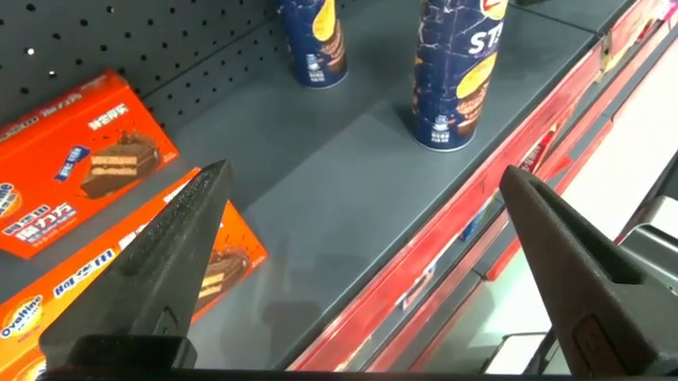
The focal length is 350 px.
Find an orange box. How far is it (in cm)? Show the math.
Pixel: (88, 144)
Opposite edges: (30, 113), (97, 211)
Span in pixels = sqrt((97 - 30)^2 + (211 - 113)^2) = 119 px
Real span ≈ 10.9 cm
Depth = focal length * real span / span in pixels = 350 * 10.9 / 119 = 32.1 cm
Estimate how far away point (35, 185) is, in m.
0.304
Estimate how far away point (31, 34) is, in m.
0.281
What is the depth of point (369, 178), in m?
0.346
